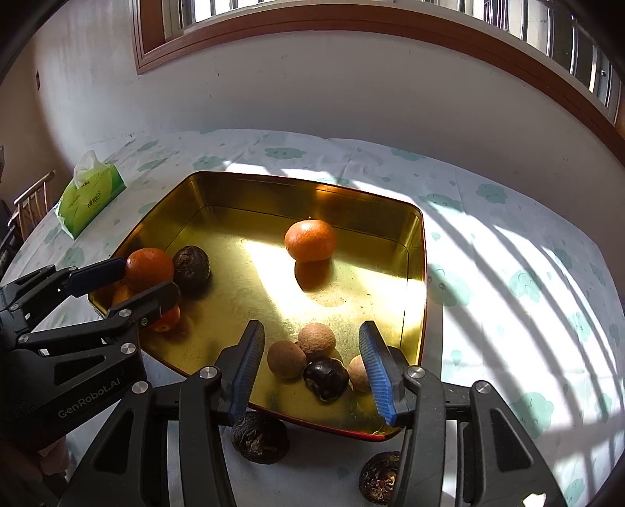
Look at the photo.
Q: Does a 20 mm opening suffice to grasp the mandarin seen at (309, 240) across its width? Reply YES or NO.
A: NO
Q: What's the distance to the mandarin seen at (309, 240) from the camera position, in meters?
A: About 0.183 m
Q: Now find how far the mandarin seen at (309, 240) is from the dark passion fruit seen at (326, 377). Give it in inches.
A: About 4.0 in
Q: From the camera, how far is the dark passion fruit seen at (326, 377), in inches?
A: About 5.0 in
